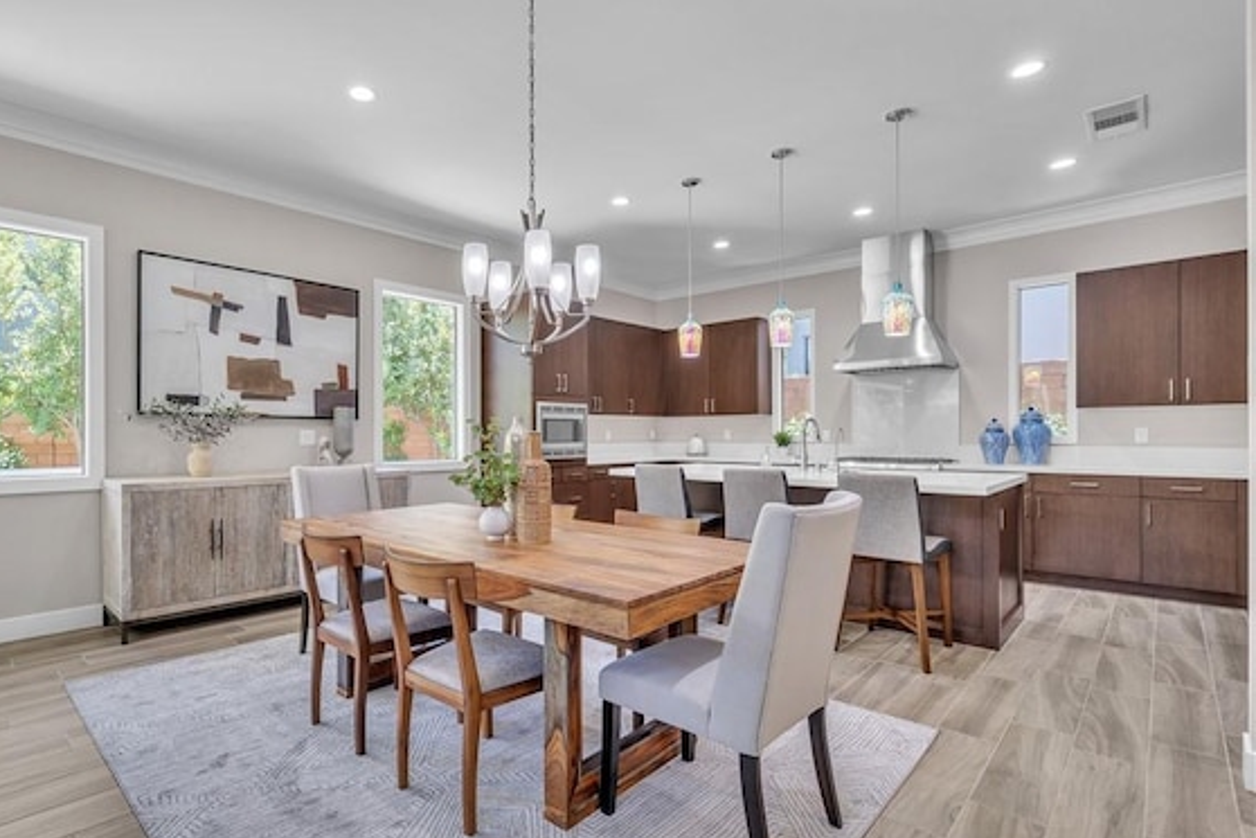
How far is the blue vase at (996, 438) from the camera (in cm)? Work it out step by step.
Endpoints: (994, 417), (994, 465)
Physical span ≈ 37.6 cm
Span in pixels = 465 − 417 = 48 px
Focal length ≈ 660 px
Depth = focal length × physical span / span in pixels = 660 × 37.6 / 48 = 517.0 cm
